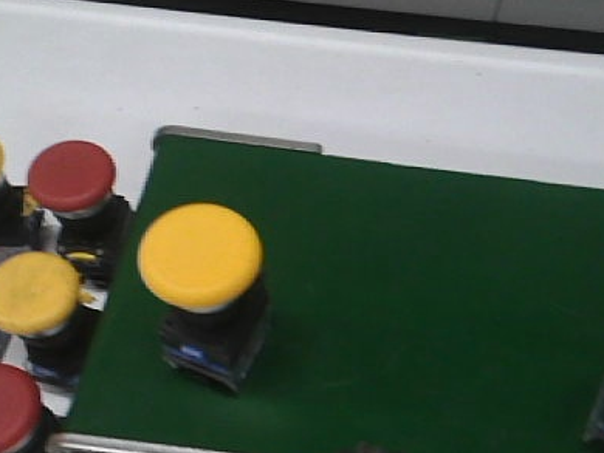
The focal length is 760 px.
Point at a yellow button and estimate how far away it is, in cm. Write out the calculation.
Pixel: (202, 249)
Opposite edges: (158, 297), (240, 215)
Apparent size = sqrt((240 - 158)**2 + (297 - 215)**2) = 116 px
True size ~ 4.0 cm
Distance from the camera = focal length * true size / apparent size = 760 * 4.0 / 116 = 26.2 cm
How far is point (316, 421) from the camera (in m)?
0.296
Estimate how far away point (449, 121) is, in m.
0.454
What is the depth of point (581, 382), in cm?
30.6
